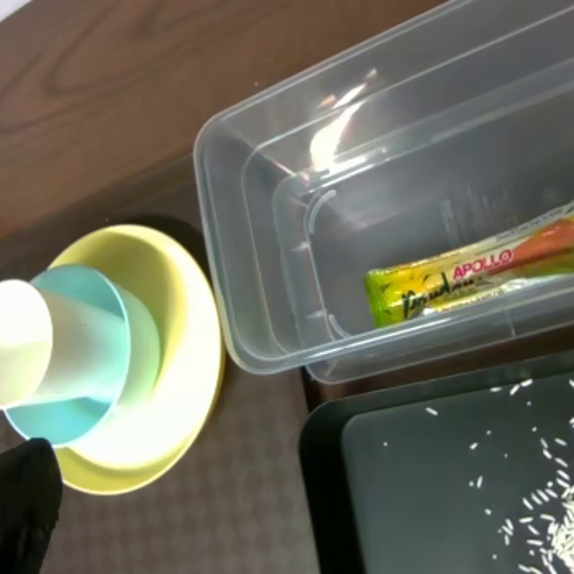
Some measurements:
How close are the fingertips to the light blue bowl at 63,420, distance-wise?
12.4 inches
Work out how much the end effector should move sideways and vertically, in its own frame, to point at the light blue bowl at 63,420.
left: 6.7 inches / down: 6.1 inches
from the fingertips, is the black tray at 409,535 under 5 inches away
no
